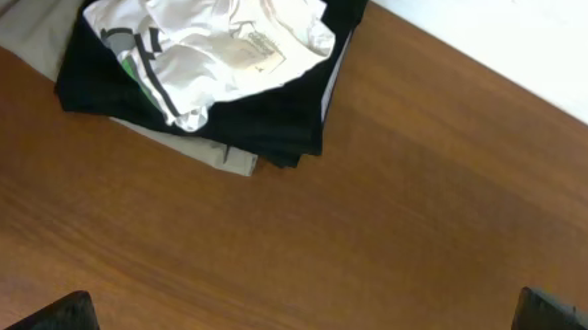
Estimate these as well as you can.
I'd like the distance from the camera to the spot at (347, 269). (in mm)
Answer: It's 459 mm away.
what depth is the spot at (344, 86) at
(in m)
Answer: Roughly 0.508 m from the viewpoint.
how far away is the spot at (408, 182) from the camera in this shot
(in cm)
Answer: Approximately 49.9 cm.
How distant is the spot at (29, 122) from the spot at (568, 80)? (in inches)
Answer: It comes to 24.2 in.
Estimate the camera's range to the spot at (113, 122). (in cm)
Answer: Around 43.9 cm.
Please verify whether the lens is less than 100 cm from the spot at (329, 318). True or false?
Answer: True.
